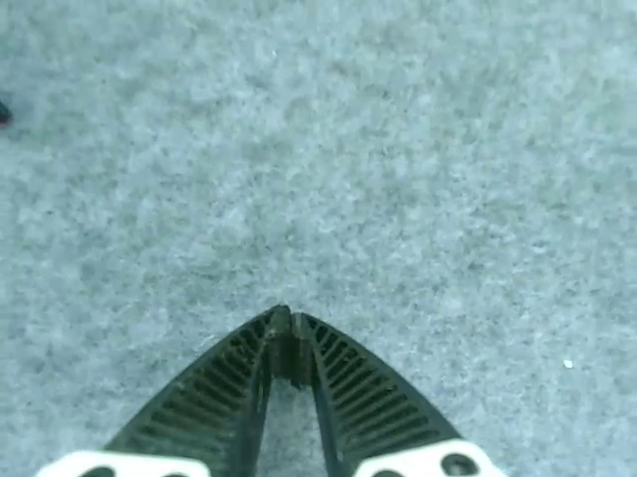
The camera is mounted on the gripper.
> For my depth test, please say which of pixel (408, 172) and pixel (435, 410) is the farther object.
pixel (408, 172)
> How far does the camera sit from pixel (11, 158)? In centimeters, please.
12.2
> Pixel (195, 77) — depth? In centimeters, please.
12.4
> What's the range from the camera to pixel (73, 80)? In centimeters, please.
12.2
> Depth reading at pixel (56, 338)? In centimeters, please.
12.1
